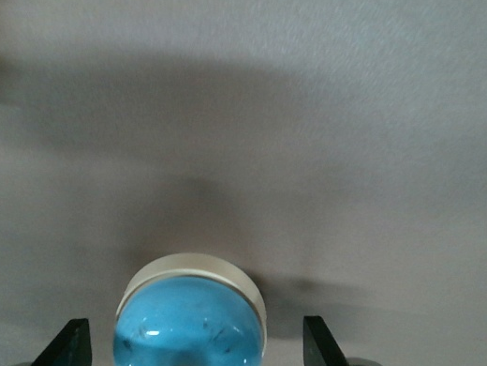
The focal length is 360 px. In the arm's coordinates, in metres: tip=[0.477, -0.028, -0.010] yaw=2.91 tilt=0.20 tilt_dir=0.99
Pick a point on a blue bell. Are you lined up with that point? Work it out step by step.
Blue bell: at (190, 333)
Spot straight below the gripper: (196, 324)
Gap right in the picture ≈ 0.002 m
Gap up in the picture ≈ 0.022 m, ignoring height (the point only appears below the landing spot because of the viewpoint)
Picture right, in the arm's axes = (cos(yaw), sin(yaw)) = (cos(2.91), sin(2.91)) = (-0.973, 0.230)
Picture up, in the arm's axes = (-sin(yaw), cos(yaw)) = (-0.230, -0.973)
Move = gap right * picture right + gap up * picture up = 0.002 * (-0.973, 0.230) + 0.022 * (-0.230, -0.973) = (-0.007, -0.021) m
New position = tip + move = (0.477, -0.028) + (-0.007, -0.021) = (0.470, -0.049) m
Distance to move = sqrt((-0.007)^2 + (-0.021)^2) = 0.022 m
Lined up (within 0.02 m)? 0.022 >= 0.02, so no
